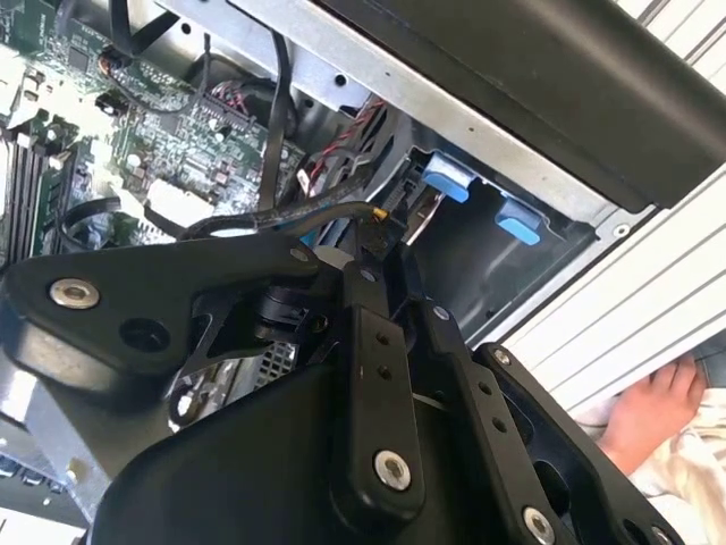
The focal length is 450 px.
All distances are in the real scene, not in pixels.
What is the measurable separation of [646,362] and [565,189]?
0.372 m

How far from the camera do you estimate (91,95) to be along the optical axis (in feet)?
0.916

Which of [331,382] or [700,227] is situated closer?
[331,382]

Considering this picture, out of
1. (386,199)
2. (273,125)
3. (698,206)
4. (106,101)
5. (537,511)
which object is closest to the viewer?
(537,511)

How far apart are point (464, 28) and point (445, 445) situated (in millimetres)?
98

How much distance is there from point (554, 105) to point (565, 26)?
0.062ft

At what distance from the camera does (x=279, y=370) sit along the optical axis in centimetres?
26.8

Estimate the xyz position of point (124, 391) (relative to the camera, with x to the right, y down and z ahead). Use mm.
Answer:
(-34, 17, 64)

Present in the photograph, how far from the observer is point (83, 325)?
0.064m

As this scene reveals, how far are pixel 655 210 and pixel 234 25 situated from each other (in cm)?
16.8

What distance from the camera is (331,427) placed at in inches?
2.98

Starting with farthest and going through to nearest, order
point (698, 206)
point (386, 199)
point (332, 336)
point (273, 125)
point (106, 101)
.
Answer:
1. point (698, 206)
2. point (106, 101)
3. point (273, 125)
4. point (386, 199)
5. point (332, 336)

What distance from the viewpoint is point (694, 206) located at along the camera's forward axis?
0.320 metres

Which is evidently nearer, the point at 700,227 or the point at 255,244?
the point at 255,244

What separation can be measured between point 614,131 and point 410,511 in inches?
4.54

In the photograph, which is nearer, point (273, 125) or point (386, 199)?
point (386, 199)

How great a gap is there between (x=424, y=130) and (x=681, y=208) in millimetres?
270

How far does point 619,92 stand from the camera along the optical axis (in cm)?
12.0

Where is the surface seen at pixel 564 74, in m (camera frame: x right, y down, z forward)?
(0.053, -0.052, 0.117)

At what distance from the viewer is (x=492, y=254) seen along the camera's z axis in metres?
0.211

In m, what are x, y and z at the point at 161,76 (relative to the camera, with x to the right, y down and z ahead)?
(-0.122, -0.118, 0.269)

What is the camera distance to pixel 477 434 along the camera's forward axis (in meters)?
0.080

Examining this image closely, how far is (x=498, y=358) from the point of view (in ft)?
0.380
